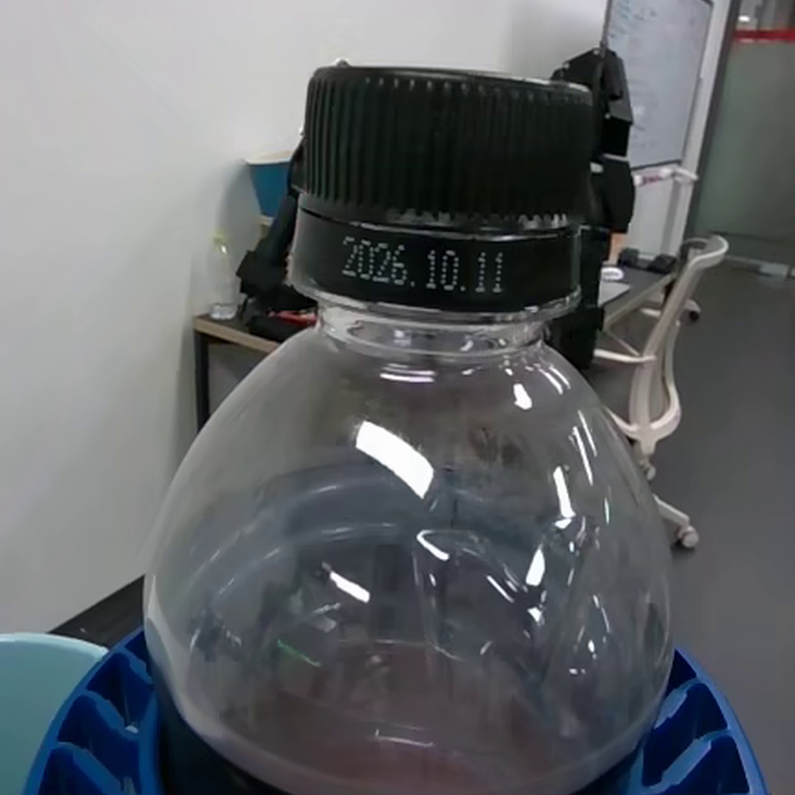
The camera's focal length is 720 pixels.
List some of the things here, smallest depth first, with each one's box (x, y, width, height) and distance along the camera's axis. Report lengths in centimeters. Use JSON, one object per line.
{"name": "blue container", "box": [249, 152, 43, 65], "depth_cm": 172.5}
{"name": "white chair", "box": [594, 236, 135, 312], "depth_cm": 212.0}

